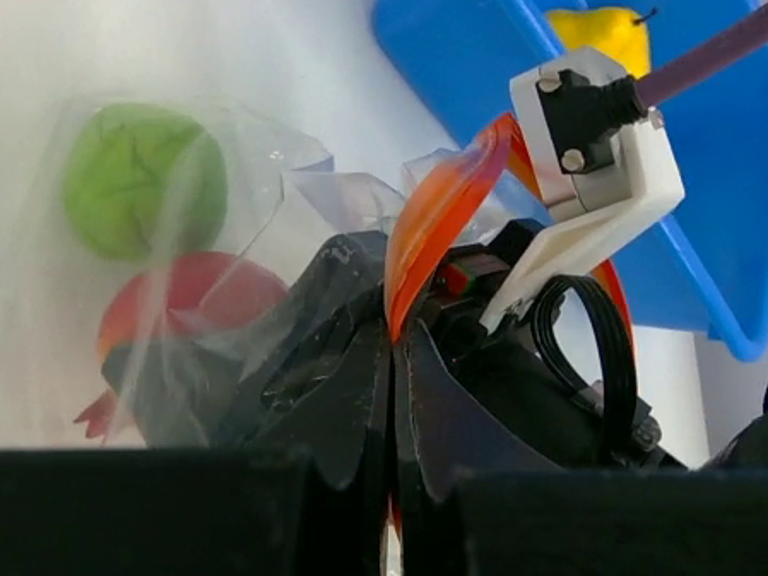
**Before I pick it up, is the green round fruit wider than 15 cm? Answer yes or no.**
No

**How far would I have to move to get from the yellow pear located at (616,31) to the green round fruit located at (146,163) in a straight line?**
Roughly 35.0 cm

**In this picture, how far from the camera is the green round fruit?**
Roughly 31.1 cm

